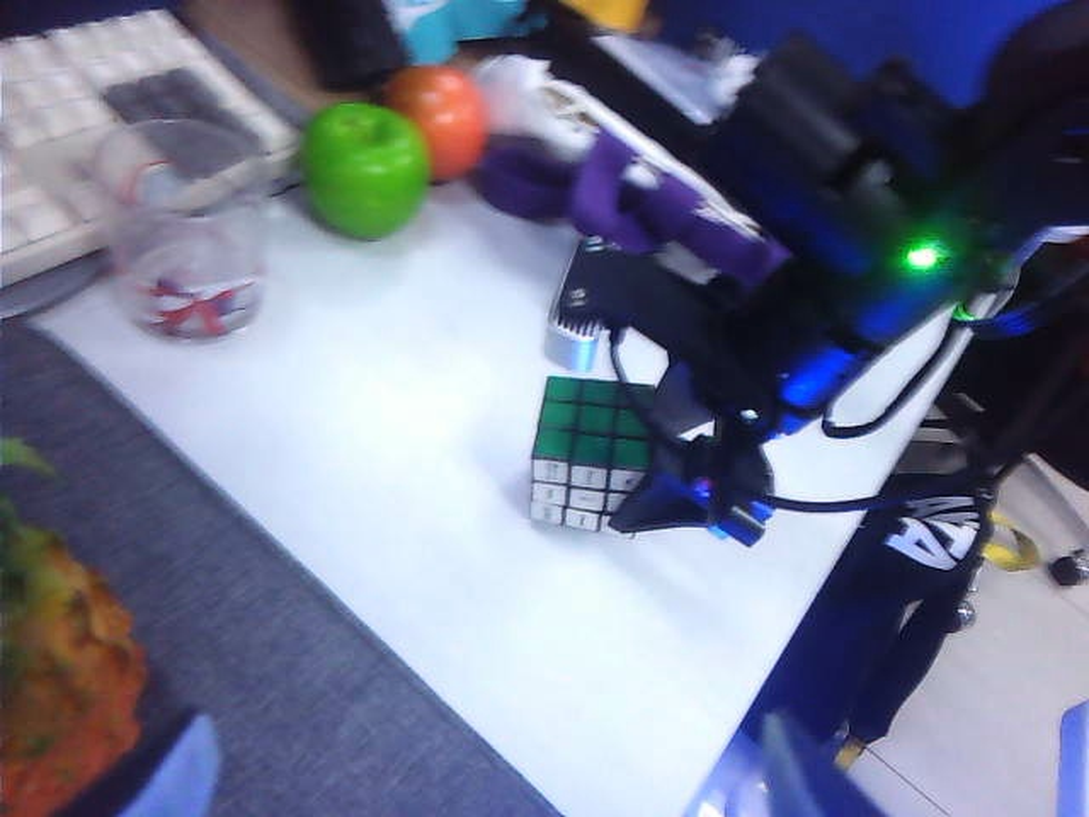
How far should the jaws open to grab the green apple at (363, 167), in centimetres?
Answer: Looks like 7.7 centimetres.
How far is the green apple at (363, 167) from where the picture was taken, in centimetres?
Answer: Looks like 46.4 centimetres.
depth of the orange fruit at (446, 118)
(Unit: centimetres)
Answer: Close to 52.3 centimetres.
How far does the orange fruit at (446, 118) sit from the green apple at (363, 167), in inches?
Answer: That's roughly 3.5 inches.
